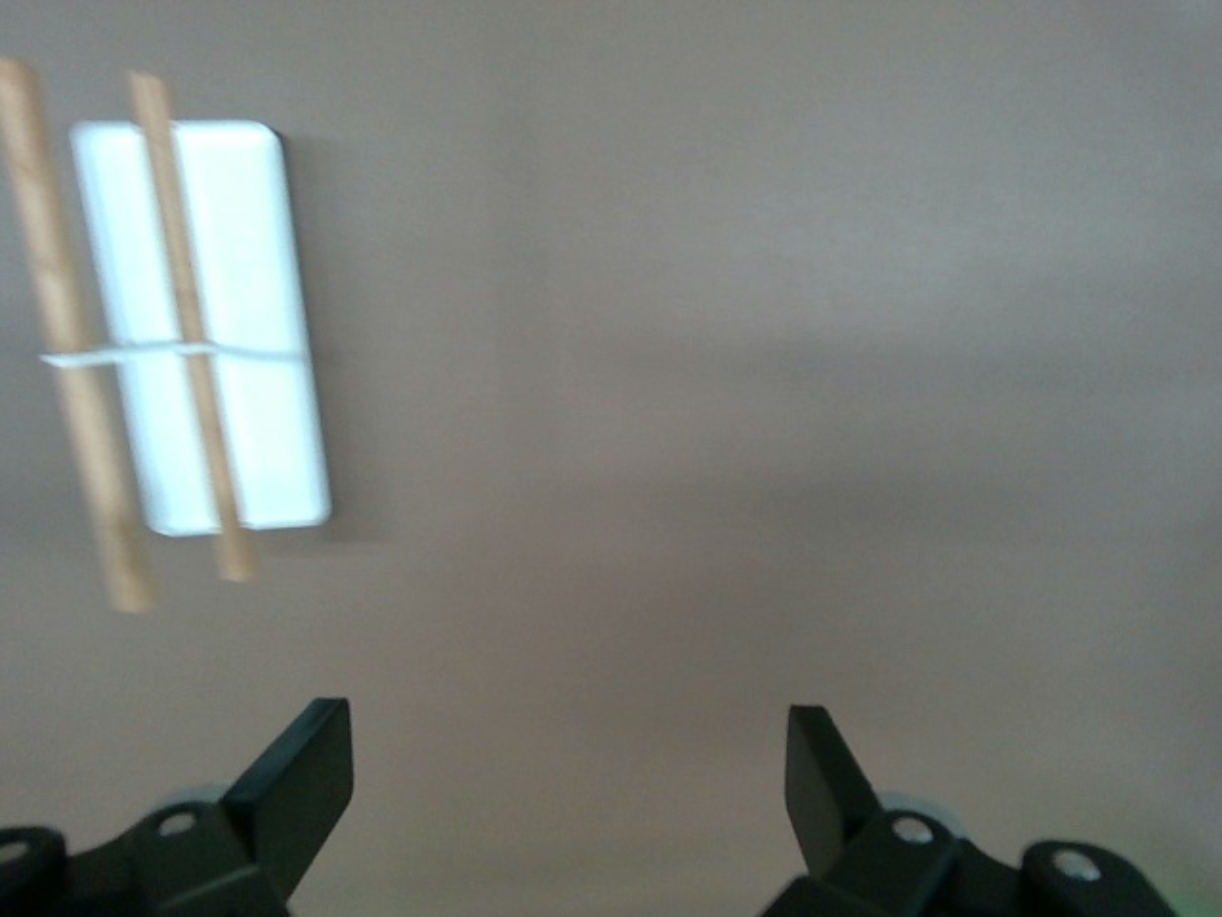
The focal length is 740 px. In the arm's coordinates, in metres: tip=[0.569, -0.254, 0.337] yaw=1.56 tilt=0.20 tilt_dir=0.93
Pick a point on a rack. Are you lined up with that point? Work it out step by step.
Rack: pixel (191, 327)
Where the gripper would land: (520, 459)
Offset right in the image ≈ -0.157 m
Offset up in the image ≈ 0.092 m
Image right, in the arm's axes = (cos(yaw), sin(yaw)) = (cos(1.56), sin(1.56)) = (0.011, 1.000)
Image up, in the arm's axes = (-sin(yaw), cos(yaw)) = (-1.000, 0.011)
Move = offset right * image right + offset up * image up = -0.157 * (0.011, 1.000) + 0.092 * (-1.000, 0.011) = (-0.094, -0.156) m
Goal = tip + move = (0.569, -0.254) + (-0.094, -0.156) = (0.475, -0.410) m
Distance to move = sqrt((-0.094)^2 + (-0.156)^2) = 0.182 m
Lined up (within 0.02 m)? 0.182 >= 0.02, so no
